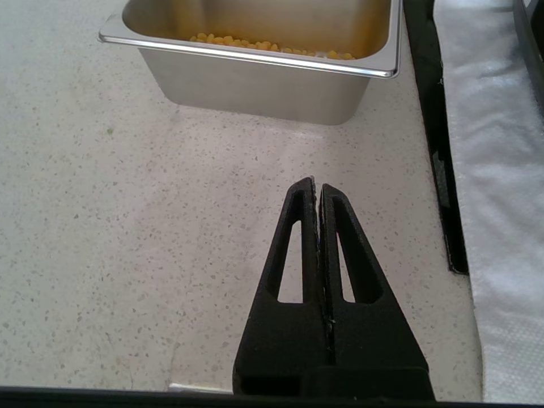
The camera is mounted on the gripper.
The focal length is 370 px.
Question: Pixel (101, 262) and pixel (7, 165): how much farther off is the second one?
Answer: Pixel (7, 165) sits 5.4 centimetres further back.

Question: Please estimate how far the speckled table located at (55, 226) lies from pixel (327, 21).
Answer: About 33.4 centimetres.

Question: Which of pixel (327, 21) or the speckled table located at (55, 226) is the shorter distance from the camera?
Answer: The speckled table located at (55, 226) is nearer.

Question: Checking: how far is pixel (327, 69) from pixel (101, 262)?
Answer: approx 23.0 centimetres

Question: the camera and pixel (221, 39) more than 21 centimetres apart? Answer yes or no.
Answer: yes

